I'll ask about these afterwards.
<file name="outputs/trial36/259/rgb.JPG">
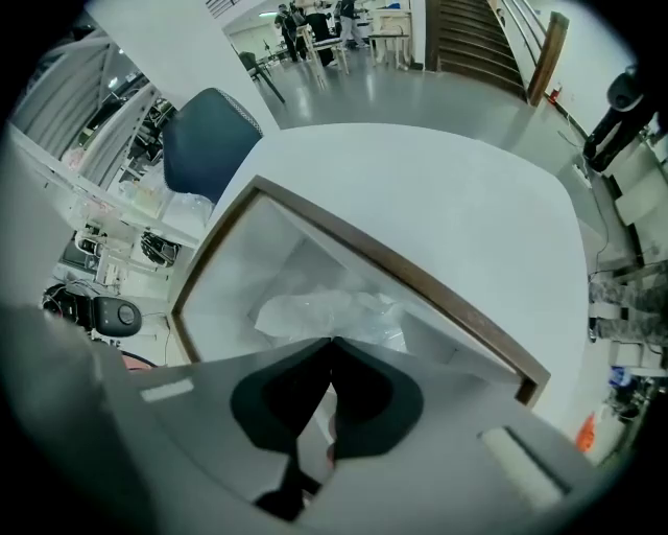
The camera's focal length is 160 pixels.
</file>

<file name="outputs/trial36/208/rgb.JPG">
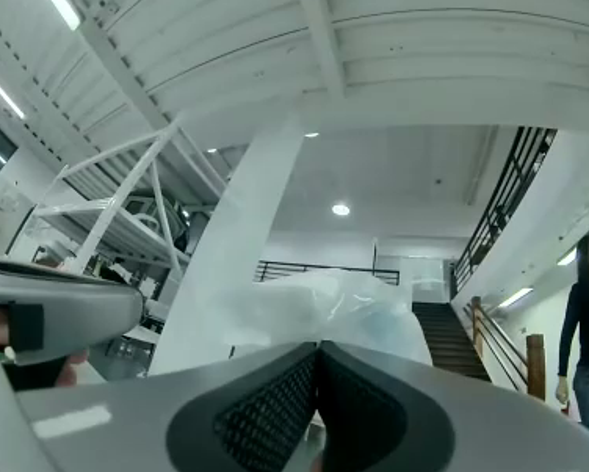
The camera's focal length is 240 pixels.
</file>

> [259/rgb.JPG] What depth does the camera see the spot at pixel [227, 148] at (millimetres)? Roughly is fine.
about 418 mm
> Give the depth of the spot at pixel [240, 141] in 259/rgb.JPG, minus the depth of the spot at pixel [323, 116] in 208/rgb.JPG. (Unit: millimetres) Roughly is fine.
-1153 mm
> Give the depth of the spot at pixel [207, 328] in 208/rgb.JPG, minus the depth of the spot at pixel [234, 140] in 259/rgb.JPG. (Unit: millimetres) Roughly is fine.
610 mm
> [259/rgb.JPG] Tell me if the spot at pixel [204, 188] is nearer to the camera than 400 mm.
no
